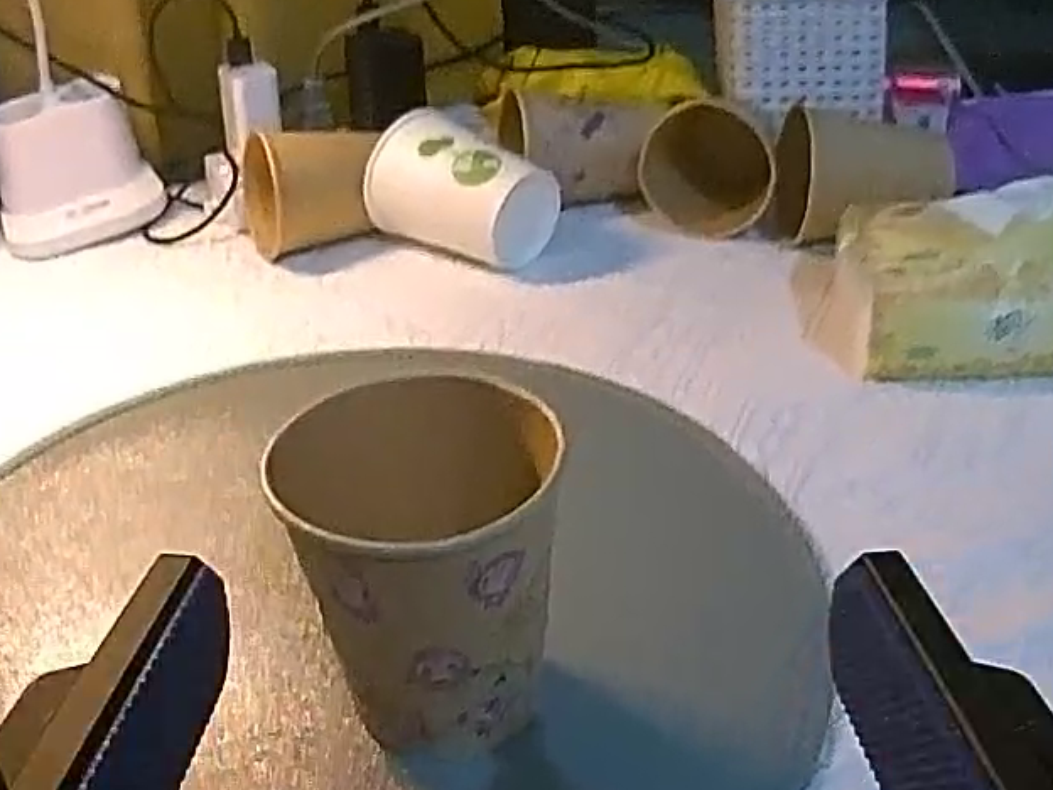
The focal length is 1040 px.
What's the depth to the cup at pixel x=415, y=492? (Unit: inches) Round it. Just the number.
11
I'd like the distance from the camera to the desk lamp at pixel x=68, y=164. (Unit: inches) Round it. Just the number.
23
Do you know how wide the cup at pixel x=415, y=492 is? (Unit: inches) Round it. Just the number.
2
